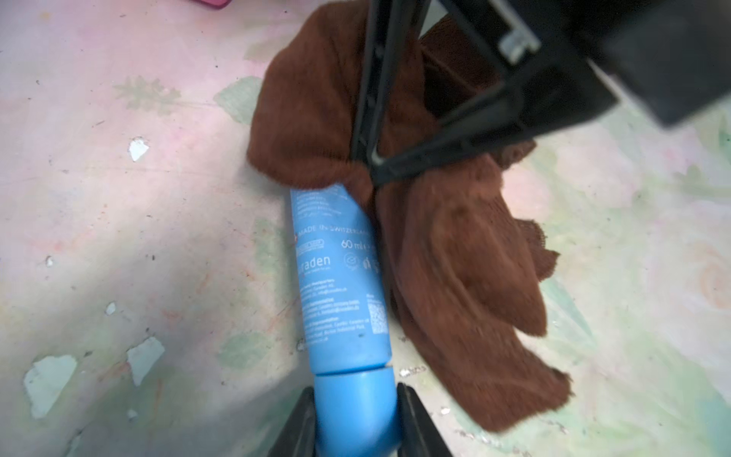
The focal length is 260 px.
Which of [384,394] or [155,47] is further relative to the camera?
[155,47]

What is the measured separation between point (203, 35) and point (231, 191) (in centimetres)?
9.5

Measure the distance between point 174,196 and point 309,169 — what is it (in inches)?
2.89

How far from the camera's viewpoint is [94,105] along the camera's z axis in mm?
131

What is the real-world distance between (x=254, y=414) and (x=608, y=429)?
0.466 feet

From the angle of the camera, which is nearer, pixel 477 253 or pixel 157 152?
pixel 477 253

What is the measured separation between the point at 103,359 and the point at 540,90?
0.168 meters

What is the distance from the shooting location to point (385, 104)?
84 millimetres

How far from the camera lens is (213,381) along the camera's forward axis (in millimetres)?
100

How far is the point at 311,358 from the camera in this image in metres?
0.085

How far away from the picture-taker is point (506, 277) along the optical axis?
0.080 m

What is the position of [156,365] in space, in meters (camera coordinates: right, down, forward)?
(-0.080, 0.047, 0.101)

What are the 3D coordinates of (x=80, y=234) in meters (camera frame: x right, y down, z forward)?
(-0.123, -0.002, 0.113)

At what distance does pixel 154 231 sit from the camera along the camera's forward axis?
0.378ft

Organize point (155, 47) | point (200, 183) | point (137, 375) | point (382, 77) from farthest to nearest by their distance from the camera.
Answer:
point (155, 47) > point (200, 183) > point (137, 375) > point (382, 77)

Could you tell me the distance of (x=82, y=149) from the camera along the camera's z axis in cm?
12.4

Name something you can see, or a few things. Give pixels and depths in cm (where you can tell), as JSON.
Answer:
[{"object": "toothpaste tube", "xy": [339, 277], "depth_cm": 8.5}, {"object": "cloth", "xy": [455, 258]}]

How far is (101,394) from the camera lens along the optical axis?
0.318ft
